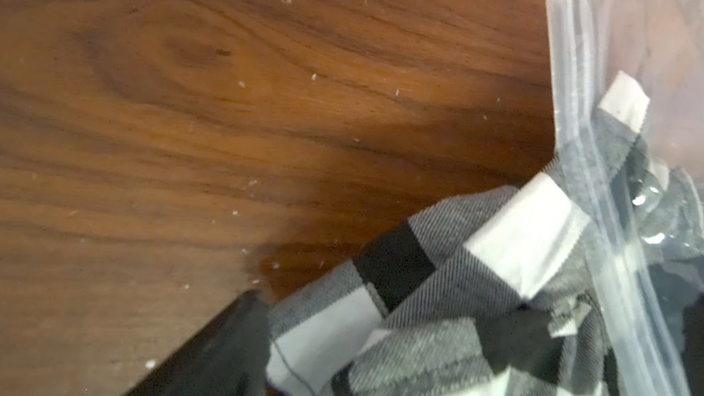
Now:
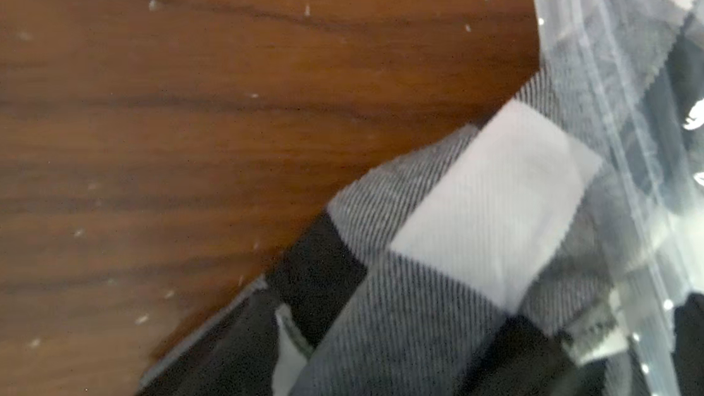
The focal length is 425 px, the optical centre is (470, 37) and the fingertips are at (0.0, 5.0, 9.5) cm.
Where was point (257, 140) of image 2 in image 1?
[353, 168]
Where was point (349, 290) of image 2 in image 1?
[423, 274]
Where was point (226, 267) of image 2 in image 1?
[315, 253]
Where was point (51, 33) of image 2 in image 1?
[256, 85]
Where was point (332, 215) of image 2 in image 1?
[412, 226]
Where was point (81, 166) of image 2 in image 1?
[249, 169]
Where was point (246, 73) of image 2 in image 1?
[355, 125]
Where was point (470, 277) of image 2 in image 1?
[507, 276]
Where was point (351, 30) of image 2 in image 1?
[418, 108]
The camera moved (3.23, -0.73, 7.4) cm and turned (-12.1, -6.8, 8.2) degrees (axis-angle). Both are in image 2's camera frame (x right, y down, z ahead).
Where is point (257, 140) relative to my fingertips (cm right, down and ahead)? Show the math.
In image 1: (353, 168)
Lens distortion: small
Without the rotation = (353, 168) rotated by (12.1, 6.8, -8.2) degrees = (422, 83)
Shift in x = 422 − 257 = 165 px
Pixels from centre = 422 − 470 = -48 px
Depth = (focal length × move right − pixels from centre × move ahead) ÷ shift = (425 × 3.23 − (-48) × 7.4) ÷ 165 = (1372.75 − (-355.2)) ÷ 165 = 1727.95 ÷ 165 = 10.5 cm
Right of the camera ≈ -5.2 cm
Down from the camera ≈ 2.3 cm
Offset = (right, down, depth) − fingertips = (-5.2, 2.3, 10.5) − (0.0, 5.0, 9.5) = (-5.2, -2.7, 1.0) cm
Between the fingers? no
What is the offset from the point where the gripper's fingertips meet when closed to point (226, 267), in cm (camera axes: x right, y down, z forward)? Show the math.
In image 1: (315, 253)
Lens distortion: small
Without the rotation = (315, 253) rotated by (12.1, 6.8, -8.2) degrees = (402, 159)
Shift in x = 402 − 226 = 176 px
Pixels from centre = 402 − 470 = -68 px
Depth = (focal length × move right − pixels from centre × move ahead) ÷ shift = (425 × 3.23 − (-68) × 7.4) ÷ 176 = (1372.75 − (-503.2)) ÷ 176 = 1875.95 ÷ 176 = 10.7 cm
Right of the camera ≈ -6.2 cm
Down from the camera ≈ 5.5 cm
Offset = (right, down, depth) − fingertips = (-6.2, 5.5, 10.7) − (0.0, 5.0, 9.5) = (-6.2, 0.5, 1.2) cm
Between the fingers? no
